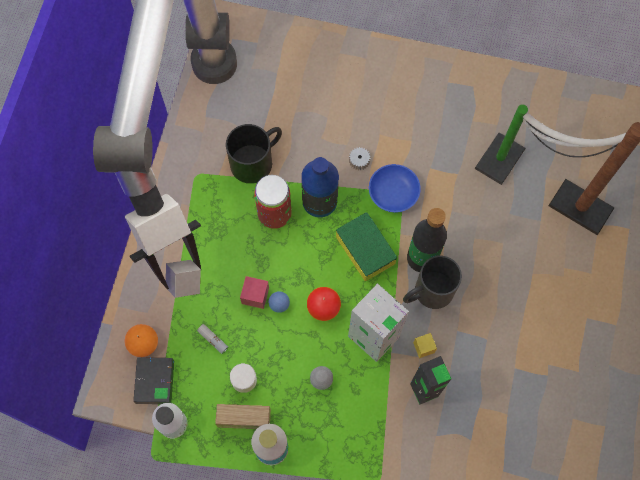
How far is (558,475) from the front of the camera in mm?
1679

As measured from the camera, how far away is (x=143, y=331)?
1707 millimetres

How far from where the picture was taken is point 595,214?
1.828 m

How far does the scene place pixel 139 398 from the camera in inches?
66.68

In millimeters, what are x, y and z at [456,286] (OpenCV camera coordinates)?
(253, 86, 1736)

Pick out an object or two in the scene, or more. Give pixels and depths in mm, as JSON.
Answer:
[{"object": "sponge", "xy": [366, 246], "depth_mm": 1778}, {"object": "box", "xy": [430, 380], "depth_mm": 1553}]

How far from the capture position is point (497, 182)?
1862 millimetres

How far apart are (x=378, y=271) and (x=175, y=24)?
154.9 cm

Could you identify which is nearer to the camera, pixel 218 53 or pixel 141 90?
pixel 141 90

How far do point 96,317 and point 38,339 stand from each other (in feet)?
1.280

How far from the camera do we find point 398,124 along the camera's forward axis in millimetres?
1906

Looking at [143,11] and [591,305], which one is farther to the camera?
[591,305]

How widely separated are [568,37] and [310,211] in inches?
60.98

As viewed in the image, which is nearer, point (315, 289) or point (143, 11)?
point (143, 11)

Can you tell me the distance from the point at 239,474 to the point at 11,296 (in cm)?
98.7

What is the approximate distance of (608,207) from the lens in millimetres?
1833

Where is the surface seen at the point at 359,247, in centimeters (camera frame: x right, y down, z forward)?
(7.5, 1.4, 177.7)

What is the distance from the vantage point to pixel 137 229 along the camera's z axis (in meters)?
1.492
